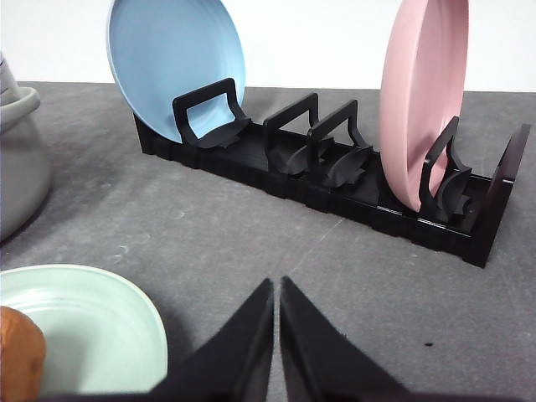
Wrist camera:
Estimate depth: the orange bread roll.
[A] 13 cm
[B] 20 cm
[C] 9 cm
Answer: B
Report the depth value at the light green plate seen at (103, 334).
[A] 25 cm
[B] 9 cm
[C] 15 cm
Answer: A
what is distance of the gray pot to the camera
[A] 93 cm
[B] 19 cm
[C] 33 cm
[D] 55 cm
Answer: C
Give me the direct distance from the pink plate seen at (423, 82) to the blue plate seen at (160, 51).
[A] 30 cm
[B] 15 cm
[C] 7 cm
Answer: A
